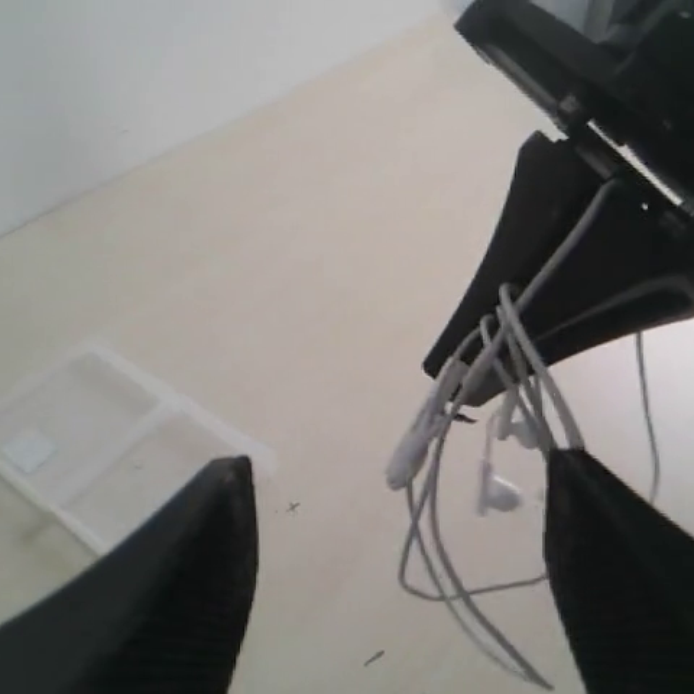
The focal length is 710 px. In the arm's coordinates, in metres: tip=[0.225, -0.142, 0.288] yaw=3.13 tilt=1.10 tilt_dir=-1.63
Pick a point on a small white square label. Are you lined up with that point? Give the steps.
Small white square label: at (28, 448)
Where the gripper would land, going straight down: below the picture
Error right in the picture ≈ -0.216 m
Error up in the picture ≈ 0.205 m
Picture right, in the arm's axes = (cos(yaw), sin(yaw)) = (cos(3.13), sin(3.13)) = (-1.000, 0.012)
Picture up, in the arm's axes = (-sin(yaw), cos(yaw)) = (-0.012, -1.000)
Move = error right × picture right + error up × picture up = -0.216 × (-1.000, 0.012) + 0.205 × (-0.012, -1.000) = (0.214, -0.208) m
Goal = tip + move = (0.225, -0.142) + (0.214, -0.208) = (0.439, -0.350) m
Distance to move = √(0.214² + (-0.208)²) = 0.298 m
Lined up (within 0.02 m)? 0.298 ≥ 0.02, so no
